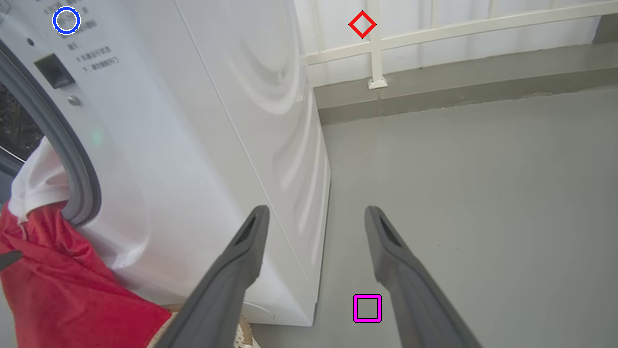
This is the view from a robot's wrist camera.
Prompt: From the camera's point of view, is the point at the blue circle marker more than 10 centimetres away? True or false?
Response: True.

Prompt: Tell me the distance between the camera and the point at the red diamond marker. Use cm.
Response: 103.2 centimetres.

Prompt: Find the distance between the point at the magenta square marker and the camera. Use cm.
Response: 44.5 centimetres.

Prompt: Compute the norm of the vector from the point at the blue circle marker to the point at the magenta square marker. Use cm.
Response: 53.0 centimetres.

